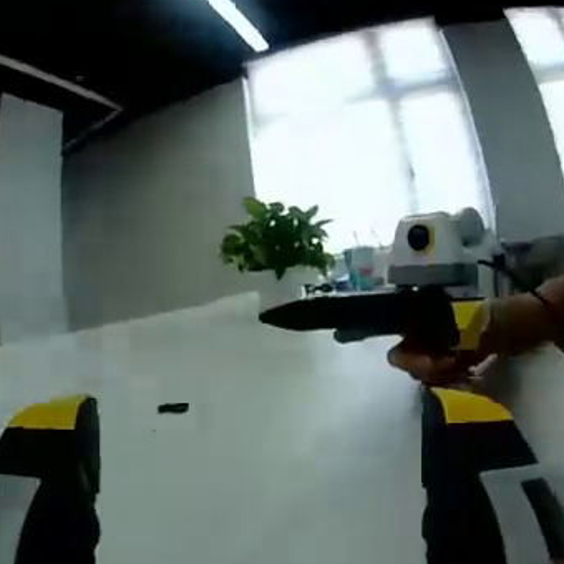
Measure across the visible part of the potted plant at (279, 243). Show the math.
Actual span ≈ 34.4 cm
Edge pixels: (244, 199), (310, 282)
Span in pixels = √((310 − 244)² + (282 − 199)²) = 106 px
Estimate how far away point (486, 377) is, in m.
0.26
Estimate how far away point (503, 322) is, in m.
0.26
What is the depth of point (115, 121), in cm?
345.8
